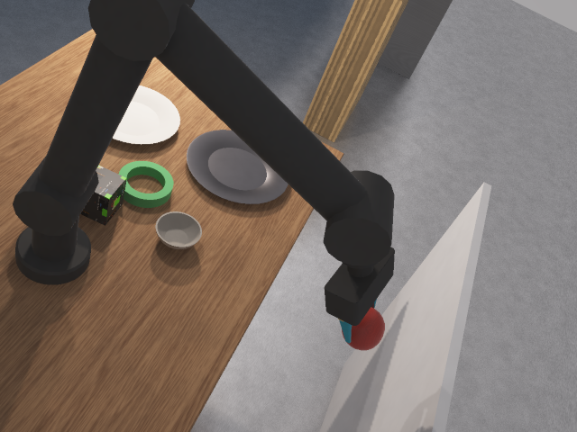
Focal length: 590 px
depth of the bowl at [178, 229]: 1.15 m
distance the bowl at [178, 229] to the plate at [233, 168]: 0.23 m
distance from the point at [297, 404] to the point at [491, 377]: 0.79 m
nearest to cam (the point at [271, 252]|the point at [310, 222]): the point at [271, 252]
